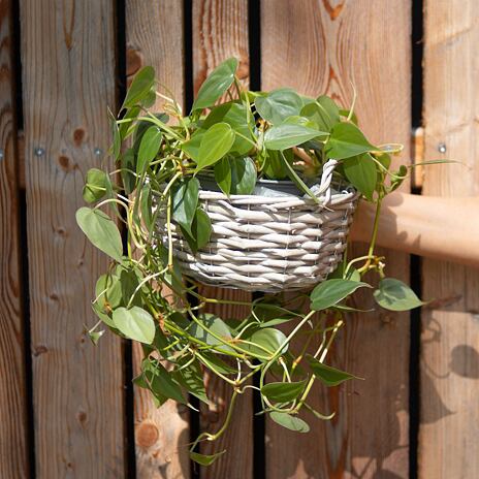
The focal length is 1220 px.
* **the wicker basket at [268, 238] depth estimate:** 1.45 meters.
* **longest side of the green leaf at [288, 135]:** 0.07 meters.
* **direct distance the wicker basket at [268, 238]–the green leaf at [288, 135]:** 0.12 meters.
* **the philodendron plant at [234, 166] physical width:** 0.34 meters.
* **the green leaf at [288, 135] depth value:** 1.43 meters.
